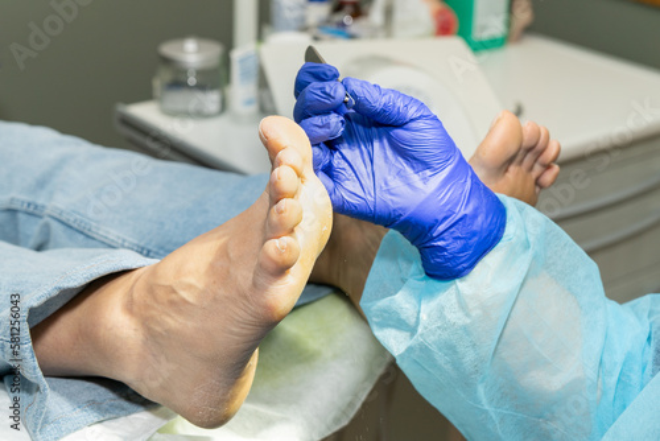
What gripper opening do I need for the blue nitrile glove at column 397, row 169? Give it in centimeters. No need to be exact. Approx. 9 cm.
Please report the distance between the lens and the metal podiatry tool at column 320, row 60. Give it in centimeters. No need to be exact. Approx. 82 cm.
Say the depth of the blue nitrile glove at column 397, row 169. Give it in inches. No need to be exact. Approx. 32 in.
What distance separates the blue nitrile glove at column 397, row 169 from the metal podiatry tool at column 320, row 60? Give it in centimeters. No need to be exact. Approx. 9 cm.
